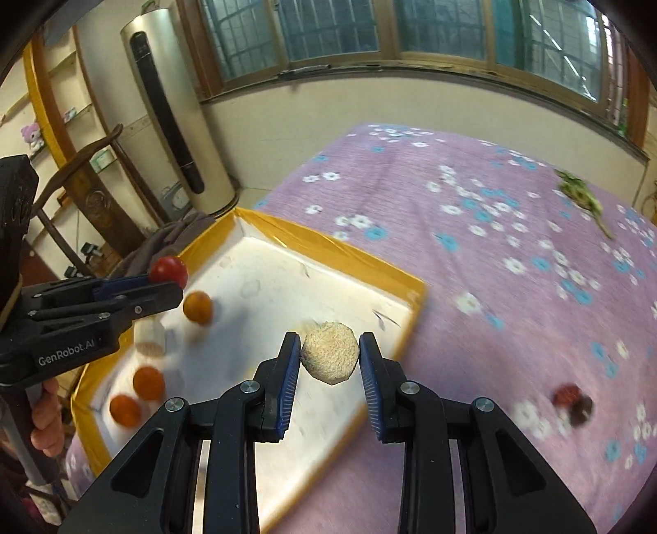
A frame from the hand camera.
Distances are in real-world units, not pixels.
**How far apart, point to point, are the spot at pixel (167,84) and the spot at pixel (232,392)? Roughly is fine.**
About 1.77 m apart.

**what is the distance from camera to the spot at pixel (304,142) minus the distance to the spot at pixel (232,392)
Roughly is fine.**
The gap is 1.28 m.

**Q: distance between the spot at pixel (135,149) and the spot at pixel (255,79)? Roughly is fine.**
My estimate is 0.95 m.

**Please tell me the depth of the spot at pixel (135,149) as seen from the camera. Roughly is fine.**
1.22 m, roughly.

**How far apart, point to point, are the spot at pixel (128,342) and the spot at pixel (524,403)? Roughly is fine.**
Around 0.38 m.

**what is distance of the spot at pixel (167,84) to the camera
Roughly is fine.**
It's about 0.97 m away.

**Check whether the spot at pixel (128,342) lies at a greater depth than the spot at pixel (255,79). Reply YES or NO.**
NO.

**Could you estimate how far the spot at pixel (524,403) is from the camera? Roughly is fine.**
Approximately 0.13 m.

